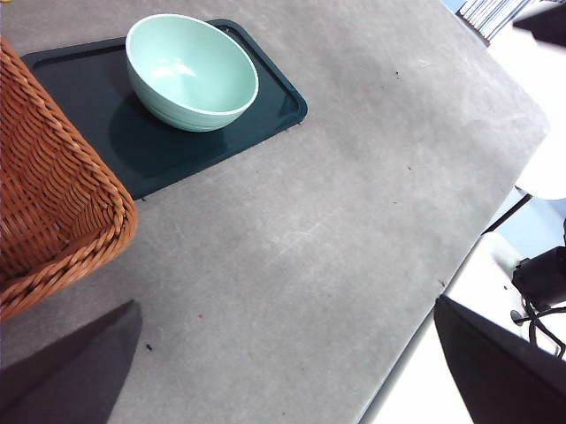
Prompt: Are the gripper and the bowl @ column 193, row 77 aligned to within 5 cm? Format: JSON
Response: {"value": false}

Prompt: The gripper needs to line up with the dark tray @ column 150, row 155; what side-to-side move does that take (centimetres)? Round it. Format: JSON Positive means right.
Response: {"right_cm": -13}

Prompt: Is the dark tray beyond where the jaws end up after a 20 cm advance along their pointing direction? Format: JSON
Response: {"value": true}

